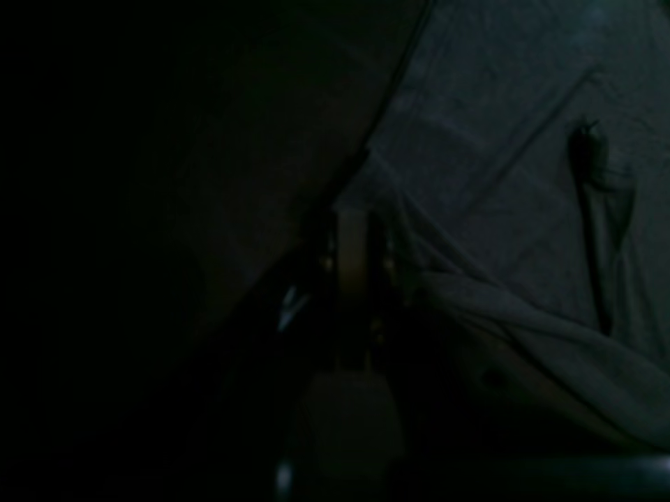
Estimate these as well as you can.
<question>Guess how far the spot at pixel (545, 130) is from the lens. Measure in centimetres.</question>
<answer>I'd estimate 27.6 centimetres.</answer>
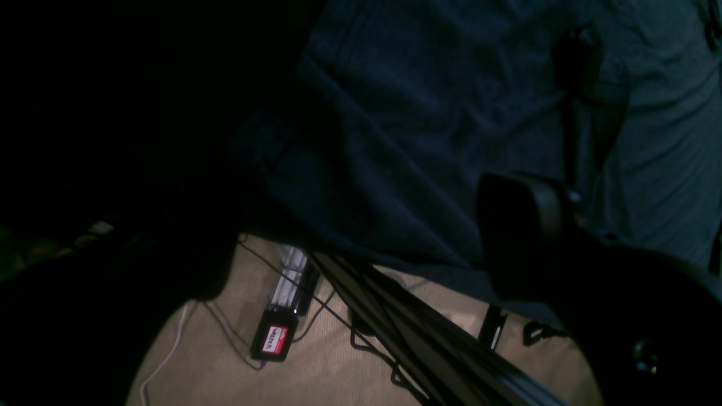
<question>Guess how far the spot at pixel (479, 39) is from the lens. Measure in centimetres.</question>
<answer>I'd estimate 17.1 centimetres.</answer>
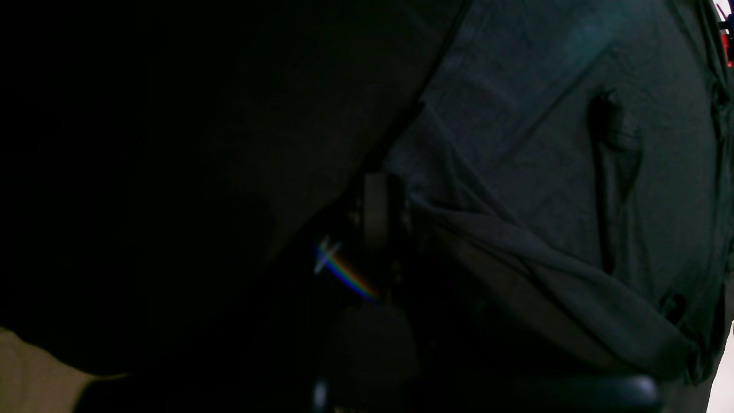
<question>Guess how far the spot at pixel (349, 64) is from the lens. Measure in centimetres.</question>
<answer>I'd estimate 17.9 centimetres.</answer>
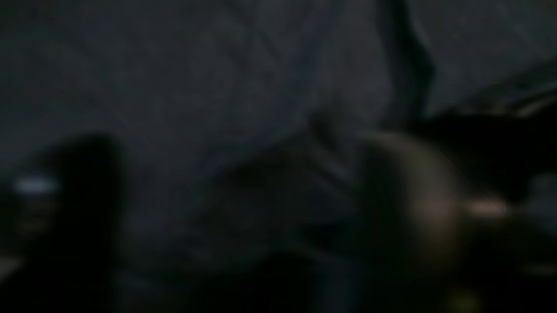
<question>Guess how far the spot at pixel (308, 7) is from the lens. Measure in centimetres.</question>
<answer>I'd estimate 21.3 centimetres.</answer>
